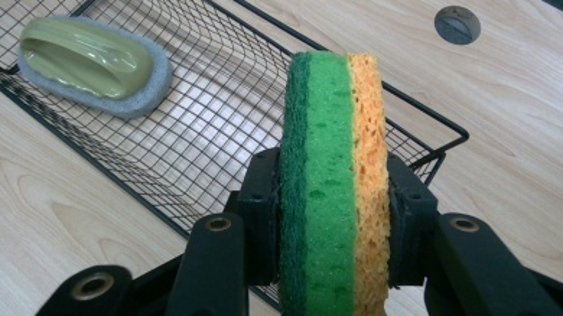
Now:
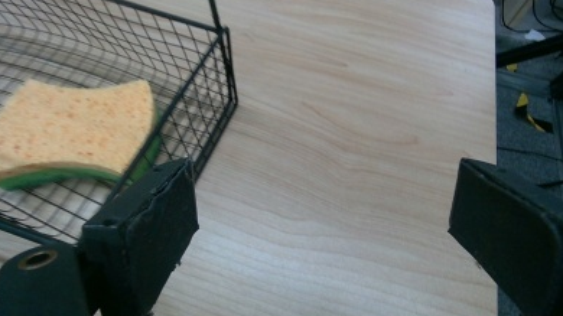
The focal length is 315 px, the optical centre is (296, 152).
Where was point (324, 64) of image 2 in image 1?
[492, 148]
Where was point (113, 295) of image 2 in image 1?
on the gripper
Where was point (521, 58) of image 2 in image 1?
out of view
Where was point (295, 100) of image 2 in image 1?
[456, 183]
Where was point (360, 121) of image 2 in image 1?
[511, 222]
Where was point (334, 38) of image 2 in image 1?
[508, 118]
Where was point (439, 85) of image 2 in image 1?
out of view
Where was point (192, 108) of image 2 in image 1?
hidden
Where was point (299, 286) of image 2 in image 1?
out of view
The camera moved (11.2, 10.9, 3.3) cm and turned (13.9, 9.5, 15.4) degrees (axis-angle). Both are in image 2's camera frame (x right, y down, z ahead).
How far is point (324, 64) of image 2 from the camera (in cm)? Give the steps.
In image 1: (492, 148)
Lens distortion: small
Without the rotation = (492, 148) rotated by (-13.9, -9.5, -15.4) degrees = (430, 180)
Shift in y = 180 - 64 = 116 px
Pixels from centre = 180 - 152 = 28 px
Depth = (focal length * move down - pixels from centre * move ahead) / shift = (315 * 10.9 - 28 * 3.3) / 116 = (3433.5 - 92.4) / 116 = 3341.1 / 116 = 28.8 cm
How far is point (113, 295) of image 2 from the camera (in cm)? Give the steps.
In image 1: it moves with the camera, so can't triangulate
Depth by eye ~ 6.4 cm
